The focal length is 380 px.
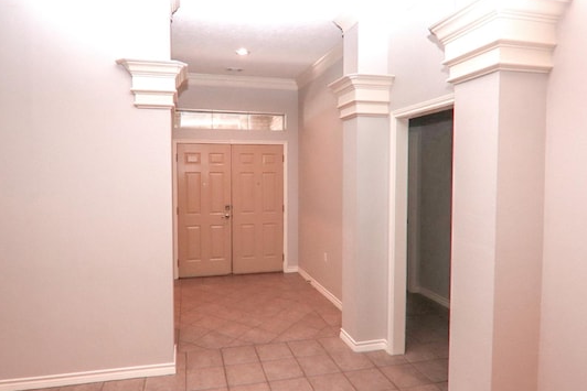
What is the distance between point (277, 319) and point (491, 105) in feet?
9.88

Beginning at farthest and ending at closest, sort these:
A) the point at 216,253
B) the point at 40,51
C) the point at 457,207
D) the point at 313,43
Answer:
1. the point at 216,253
2. the point at 313,43
3. the point at 40,51
4. the point at 457,207

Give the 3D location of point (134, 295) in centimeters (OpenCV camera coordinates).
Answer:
(-118, 74, 277)

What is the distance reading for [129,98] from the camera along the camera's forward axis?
2.65m

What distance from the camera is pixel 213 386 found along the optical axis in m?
2.75

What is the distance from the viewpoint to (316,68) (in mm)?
4867

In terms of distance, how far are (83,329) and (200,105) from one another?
11.5 ft

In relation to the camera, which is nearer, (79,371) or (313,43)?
(79,371)

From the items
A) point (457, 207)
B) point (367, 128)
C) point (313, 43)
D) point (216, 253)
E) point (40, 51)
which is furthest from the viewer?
point (216, 253)

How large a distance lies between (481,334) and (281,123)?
437cm

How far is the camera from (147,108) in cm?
267

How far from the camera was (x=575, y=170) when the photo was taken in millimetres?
1696

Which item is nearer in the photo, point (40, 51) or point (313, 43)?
point (40, 51)

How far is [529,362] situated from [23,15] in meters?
3.61

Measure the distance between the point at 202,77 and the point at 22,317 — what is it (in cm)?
376

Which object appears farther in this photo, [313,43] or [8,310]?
[313,43]

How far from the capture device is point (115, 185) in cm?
267

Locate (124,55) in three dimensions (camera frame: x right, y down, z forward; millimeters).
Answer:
(-1207, -998, 2624)

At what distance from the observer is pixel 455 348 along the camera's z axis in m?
2.10

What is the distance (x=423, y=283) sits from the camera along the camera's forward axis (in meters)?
4.99

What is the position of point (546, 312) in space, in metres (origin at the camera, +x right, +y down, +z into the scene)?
(1.17, 0.54, 1.85)

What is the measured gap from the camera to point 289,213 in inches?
230

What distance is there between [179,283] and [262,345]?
2.26m
